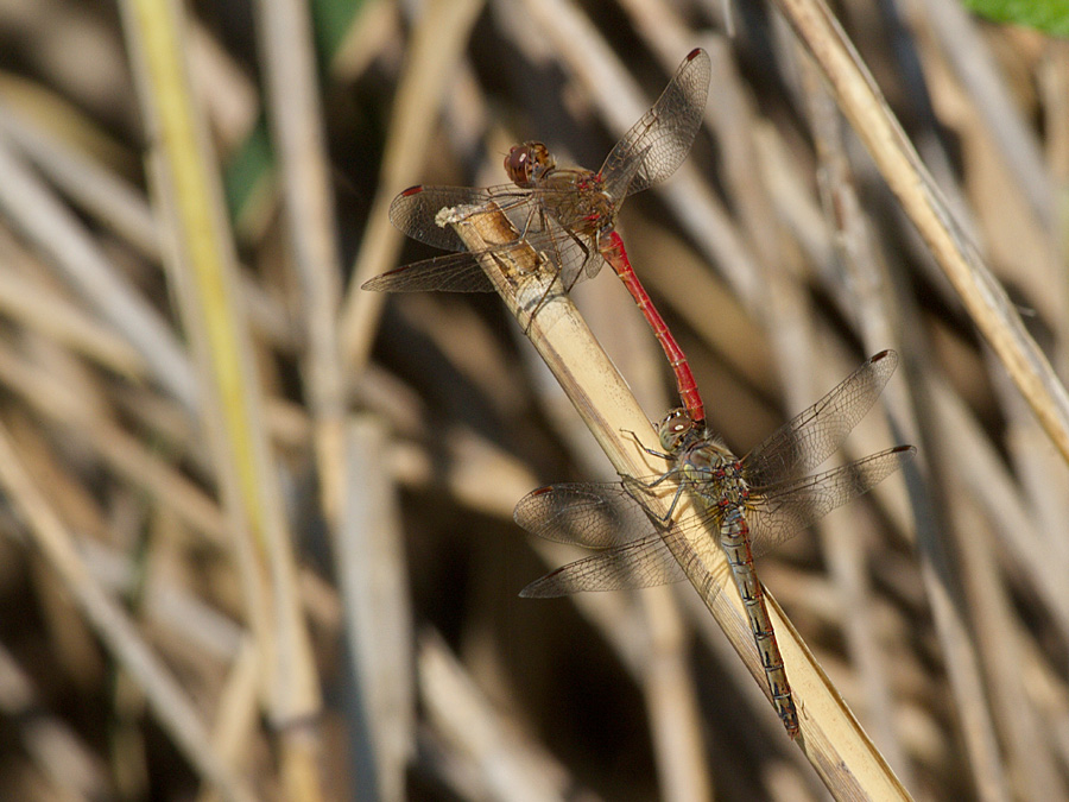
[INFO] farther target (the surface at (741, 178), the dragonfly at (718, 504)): The surface at (741, 178)
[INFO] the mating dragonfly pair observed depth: 14.3 centimeters
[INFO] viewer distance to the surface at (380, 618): 17.7 centimeters
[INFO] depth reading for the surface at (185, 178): 15.1 centimeters
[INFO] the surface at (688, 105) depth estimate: 16.3 centimeters
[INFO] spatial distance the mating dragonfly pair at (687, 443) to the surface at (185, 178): 6.6 centimeters
